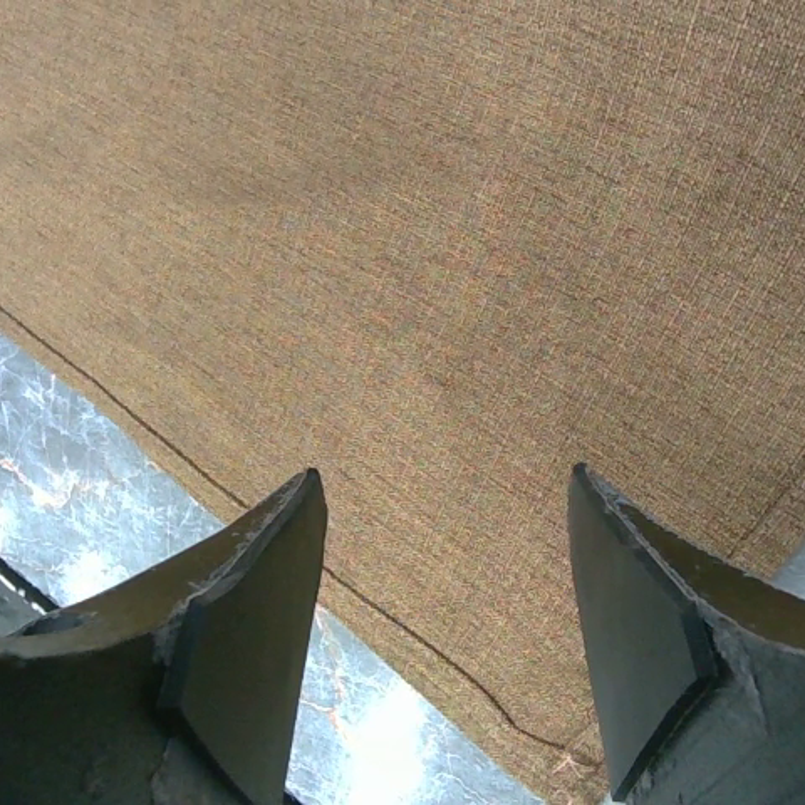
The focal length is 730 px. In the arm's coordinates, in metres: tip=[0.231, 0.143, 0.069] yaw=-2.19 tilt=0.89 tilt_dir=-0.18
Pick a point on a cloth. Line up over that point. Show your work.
Cloth: at (428, 247)
Where the gripper would land: (547, 444)
Error right in the image ~ -0.036 m
Error up in the image ~ 0.056 m
Image right, in the arm's axes = (cos(yaw), sin(yaw)) = (cos(-2.19), sin(-2.19)) = (-0.580, -0.814)
Image up, in the arm's axes = (-sin(yaw), cos(yaw)) = (0.814, -0.580)
Move = error right * image right + error up * image up = -0.036 * (-0.580, -0.814) + 0.056 * (0.814, -0.580) = (0.066, -0.003) m
Goal = tip + move = (0.231, 0.143) + (0.066, -0.003) = (0.297, 0.140) m
Length of the move = sqrt(0.066**2 + (-0.003)**2) = 0.066 m
Already lined up (within 0.02 m)? 0.066 >= 0.02, so no
